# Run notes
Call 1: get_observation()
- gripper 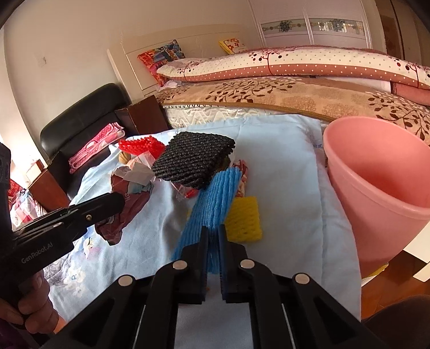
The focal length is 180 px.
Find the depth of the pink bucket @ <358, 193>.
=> about 13.4 centimeters
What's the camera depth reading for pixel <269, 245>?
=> about 14.8 centimeters
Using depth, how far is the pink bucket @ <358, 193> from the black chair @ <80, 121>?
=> about 151.6 centimeters
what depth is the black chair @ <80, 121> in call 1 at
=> about 101.1 centimeters
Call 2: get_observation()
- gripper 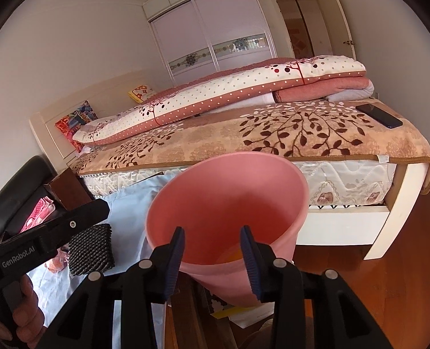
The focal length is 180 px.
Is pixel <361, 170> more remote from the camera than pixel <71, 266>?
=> yes
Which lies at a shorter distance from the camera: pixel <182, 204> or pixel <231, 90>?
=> pixel <182, 204>
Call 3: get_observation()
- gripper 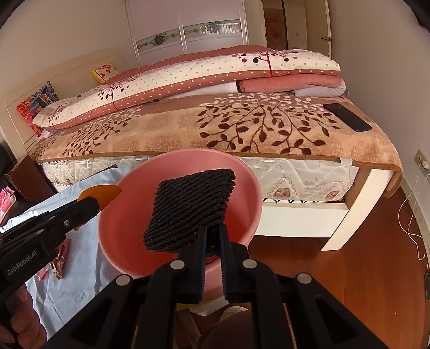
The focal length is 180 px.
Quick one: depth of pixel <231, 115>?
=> about 42.0 centimeters
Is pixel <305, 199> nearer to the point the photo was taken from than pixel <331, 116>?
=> no
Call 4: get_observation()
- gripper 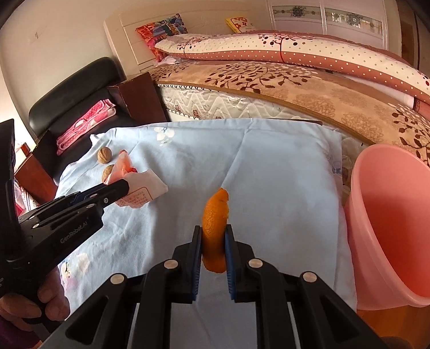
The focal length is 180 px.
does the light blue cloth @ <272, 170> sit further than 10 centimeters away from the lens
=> yes
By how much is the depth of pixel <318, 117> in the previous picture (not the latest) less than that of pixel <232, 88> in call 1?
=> 27.6 centimeters
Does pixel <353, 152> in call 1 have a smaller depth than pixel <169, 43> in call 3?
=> yes
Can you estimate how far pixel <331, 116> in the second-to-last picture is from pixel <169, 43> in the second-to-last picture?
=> about 264.8 centimeters
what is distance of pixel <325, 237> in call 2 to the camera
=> about 46.6 centimeters
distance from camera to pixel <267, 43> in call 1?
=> about 220.6 centimeters
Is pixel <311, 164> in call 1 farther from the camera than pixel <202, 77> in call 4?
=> no
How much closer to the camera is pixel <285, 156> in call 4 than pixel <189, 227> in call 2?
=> 9.1 centimeters
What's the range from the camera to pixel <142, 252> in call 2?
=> about 21.0 centimeters
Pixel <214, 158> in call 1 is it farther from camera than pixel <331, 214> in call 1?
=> yes
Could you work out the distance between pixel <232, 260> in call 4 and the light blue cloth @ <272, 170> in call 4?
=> about 15.9 centimeters
